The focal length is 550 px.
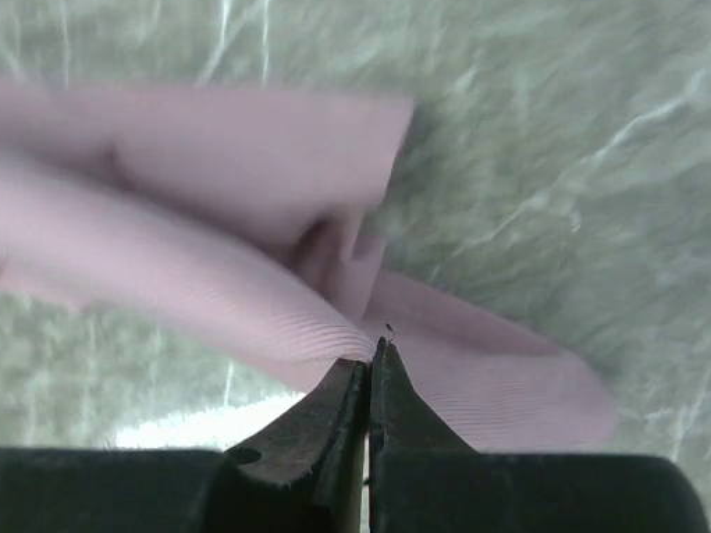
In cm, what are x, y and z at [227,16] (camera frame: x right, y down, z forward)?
(-6.0, -11.8, 26.6)

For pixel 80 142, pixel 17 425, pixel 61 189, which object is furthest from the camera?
pixel 17 425

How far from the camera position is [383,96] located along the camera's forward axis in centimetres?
26.1

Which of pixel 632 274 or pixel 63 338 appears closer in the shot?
pixel 632 274

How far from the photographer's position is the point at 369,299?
0.845 feet

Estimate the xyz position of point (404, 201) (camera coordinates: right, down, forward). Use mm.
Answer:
(24, -31, 265)

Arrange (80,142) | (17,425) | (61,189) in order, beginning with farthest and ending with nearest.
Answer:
(17,425) → (80,142) → (61,189)

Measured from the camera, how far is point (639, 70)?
0.25 metres

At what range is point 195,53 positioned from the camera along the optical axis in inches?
10.61

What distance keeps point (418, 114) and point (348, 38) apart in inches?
1.90

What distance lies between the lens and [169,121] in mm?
269

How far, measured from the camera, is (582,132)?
25.3cm

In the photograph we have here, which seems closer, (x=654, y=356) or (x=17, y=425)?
(x=654, y=356)

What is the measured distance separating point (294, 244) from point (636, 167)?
16.7 cm

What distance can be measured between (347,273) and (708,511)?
222 mm

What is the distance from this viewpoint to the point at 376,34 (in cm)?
26.0

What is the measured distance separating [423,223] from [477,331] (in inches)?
2.32

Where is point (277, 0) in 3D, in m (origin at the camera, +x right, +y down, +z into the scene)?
(-0.036, -0.125, 0.263)

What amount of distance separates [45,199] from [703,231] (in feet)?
0.99

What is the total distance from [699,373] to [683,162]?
0.341 feet

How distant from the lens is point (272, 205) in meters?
0.26

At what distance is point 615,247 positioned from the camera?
25.6 centimetres
